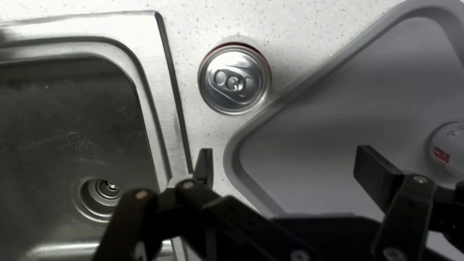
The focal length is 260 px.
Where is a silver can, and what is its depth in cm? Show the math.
Position in the image: (234, 71)
Endpoints: (204, 100), (263, 56)
Span in the image = √((263 - 204)² + (100 - 56)²) = 74 px
Actual span ≈ 5.5 cm
Depth = focal length × actual span / span in the image = 260 × 5.5 / 74 = 19.3 cm
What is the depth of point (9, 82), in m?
0.436
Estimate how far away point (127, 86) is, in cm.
43.6
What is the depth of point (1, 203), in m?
0.518
